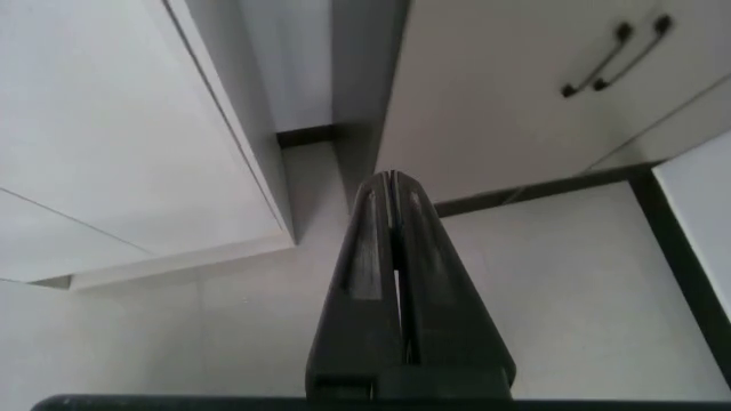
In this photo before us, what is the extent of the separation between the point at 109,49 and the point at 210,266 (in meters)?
0.81

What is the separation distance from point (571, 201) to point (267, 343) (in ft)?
3.33

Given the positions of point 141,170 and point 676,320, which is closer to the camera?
point 141,170

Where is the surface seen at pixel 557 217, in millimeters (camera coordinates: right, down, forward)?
(614, 45, 1163)

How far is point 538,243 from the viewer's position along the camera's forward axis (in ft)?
3.73

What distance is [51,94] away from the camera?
33.1 centimetres

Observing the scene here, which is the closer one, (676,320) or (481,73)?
(481,73)

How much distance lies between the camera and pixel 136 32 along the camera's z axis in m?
0.30

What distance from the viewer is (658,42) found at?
513mm

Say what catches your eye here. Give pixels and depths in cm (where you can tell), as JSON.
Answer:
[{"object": "narrow black side panel", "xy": [366, 57]}, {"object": "black base strip", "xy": [537, 187]}, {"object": "glossy beige door", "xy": [501, 93], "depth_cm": 53.2}, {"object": "white wooden cabinet", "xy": [103, 126], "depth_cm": 38.2}]

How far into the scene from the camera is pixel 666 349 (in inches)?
42.76

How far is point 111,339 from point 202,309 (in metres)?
0.24

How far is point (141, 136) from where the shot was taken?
412mm

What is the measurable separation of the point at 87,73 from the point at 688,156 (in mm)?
1366

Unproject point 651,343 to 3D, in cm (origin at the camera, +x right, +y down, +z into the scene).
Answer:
(85.7, 41.6, 108.6)

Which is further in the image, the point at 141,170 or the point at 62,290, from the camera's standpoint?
the point at 62,290

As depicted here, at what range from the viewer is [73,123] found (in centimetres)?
37.0

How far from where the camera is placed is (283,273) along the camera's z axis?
3.463ft
